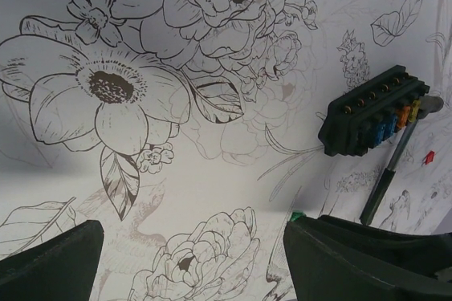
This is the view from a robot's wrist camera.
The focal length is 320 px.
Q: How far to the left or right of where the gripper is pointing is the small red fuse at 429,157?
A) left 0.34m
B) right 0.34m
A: B
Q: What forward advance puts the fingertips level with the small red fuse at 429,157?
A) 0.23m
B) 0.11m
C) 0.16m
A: A
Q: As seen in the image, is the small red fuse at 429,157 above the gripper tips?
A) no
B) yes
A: B
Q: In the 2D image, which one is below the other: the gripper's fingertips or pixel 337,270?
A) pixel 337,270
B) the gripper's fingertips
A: A
